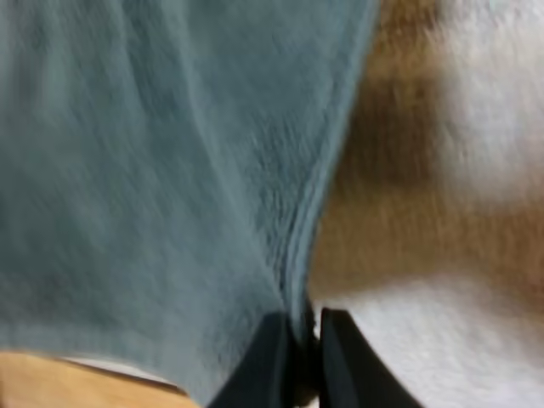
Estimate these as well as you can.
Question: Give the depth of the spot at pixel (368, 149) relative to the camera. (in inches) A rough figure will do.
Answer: 8

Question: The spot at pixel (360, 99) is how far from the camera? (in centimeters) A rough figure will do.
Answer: 19

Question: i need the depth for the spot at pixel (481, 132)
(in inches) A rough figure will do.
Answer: 7

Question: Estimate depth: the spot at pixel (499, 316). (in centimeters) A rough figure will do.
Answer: 18

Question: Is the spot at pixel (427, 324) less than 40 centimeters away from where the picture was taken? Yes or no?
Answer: yes

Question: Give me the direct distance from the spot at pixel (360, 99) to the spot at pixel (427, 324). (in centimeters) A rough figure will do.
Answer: 9

